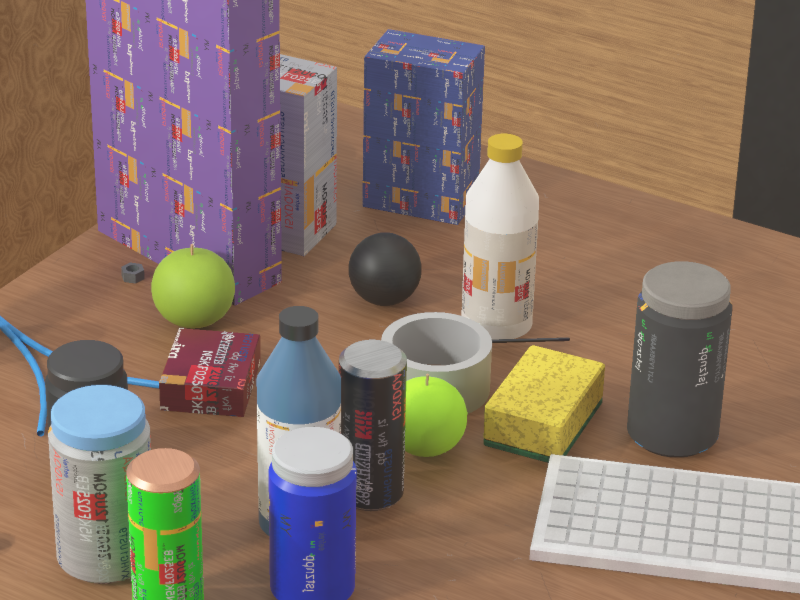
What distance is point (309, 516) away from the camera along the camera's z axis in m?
1.74

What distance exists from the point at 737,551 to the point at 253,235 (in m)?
0.56

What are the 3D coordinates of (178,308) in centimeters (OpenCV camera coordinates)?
(-19.5, 0.7, 209.6)

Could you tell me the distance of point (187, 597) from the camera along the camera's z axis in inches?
69.20

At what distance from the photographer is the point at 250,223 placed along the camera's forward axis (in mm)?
2138

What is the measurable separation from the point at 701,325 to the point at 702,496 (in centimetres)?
13.6

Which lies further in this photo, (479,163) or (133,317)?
(479,163)

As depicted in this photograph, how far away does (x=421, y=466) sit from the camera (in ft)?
6.42

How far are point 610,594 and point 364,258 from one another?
45.4 cm

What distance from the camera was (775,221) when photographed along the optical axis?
364.0 cm

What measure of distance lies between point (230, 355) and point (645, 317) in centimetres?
36.6

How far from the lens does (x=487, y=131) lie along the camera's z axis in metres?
4.44

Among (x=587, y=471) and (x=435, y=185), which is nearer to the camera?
(x=587, y=471)

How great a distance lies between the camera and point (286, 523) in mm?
1750

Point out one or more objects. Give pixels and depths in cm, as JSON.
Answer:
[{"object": "bottle", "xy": [501, 243], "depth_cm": 207.3}]

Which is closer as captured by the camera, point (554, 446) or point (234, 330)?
point (554, 446)

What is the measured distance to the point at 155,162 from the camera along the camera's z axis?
217.0 centimetres

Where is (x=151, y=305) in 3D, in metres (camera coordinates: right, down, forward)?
(-0.226, 0.005, 2.165)
